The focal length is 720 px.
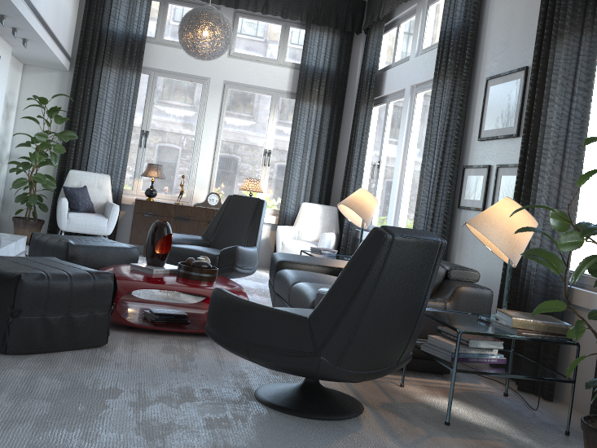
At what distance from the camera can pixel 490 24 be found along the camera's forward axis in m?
5.27

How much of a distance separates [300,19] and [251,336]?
602cm

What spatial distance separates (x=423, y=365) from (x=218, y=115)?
4.96 metres

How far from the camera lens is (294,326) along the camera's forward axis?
2.81m

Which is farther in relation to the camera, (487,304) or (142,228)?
(142,228)

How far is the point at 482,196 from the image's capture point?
16.5 ft

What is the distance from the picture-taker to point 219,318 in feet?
9.95

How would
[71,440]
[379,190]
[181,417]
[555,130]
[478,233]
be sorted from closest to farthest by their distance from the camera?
[71,440] < [181,417] < [478,233] < [555,130] < [379,190]

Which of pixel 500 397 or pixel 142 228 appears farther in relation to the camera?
pixel 142 228

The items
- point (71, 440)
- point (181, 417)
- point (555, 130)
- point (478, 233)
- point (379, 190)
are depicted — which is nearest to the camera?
point (71, 440)

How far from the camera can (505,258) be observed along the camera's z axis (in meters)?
3.66

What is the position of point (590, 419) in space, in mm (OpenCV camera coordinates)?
(1083, 723, 2716)

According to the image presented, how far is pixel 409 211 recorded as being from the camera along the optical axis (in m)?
6.64

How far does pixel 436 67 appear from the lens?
5933 mm

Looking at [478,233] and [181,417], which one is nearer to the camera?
[181,417]

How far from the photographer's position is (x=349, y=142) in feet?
27.3

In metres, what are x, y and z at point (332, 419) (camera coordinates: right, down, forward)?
(0.14, 0.78, 2.96)

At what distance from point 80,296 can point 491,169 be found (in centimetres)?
291

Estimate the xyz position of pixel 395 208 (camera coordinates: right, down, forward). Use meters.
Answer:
(0.93, -0.15, 6.90)

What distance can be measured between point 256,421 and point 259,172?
5803 mm

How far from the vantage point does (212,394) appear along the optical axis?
10.1ft

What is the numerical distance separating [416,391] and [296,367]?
1070 millimetres

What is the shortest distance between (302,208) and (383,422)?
17.7 ft
